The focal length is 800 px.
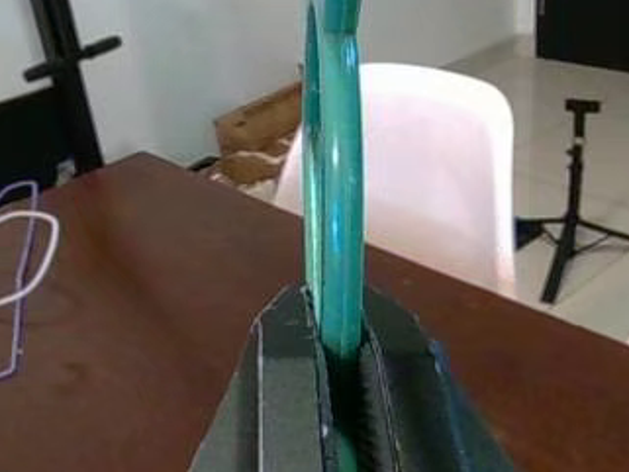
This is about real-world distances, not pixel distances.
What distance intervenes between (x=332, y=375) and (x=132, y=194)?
0.779 m

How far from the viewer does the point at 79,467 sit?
18.70 inches

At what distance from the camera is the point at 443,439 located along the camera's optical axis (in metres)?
0.077

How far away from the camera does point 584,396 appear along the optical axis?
19.08 inches

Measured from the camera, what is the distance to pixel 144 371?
1.820 ft

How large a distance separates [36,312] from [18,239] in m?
0.152

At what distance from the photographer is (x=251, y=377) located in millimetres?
83

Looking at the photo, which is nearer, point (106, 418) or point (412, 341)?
point (412, 341)

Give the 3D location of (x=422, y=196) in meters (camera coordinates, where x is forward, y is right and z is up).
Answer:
(0.765, 0.102, 0.039)

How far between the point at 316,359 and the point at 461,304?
1.690ft

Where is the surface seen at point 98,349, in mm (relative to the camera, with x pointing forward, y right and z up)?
(586, -163, -85)

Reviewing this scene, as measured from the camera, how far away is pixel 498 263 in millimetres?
713

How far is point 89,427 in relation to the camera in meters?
0.507

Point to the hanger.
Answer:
(336, 118)

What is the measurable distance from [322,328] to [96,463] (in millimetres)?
429

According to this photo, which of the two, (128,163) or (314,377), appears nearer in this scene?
(314,377)

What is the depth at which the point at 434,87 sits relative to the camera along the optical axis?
2.543 ft

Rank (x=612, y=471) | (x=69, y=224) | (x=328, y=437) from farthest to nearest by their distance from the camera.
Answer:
(x=69, y=224), (x=612, y=471), (x=328, y=437)
